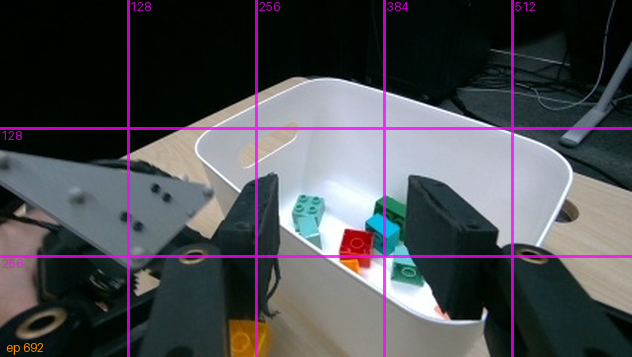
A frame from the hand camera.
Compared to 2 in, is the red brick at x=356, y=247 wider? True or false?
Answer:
False
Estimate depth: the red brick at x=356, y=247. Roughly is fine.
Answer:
13 in
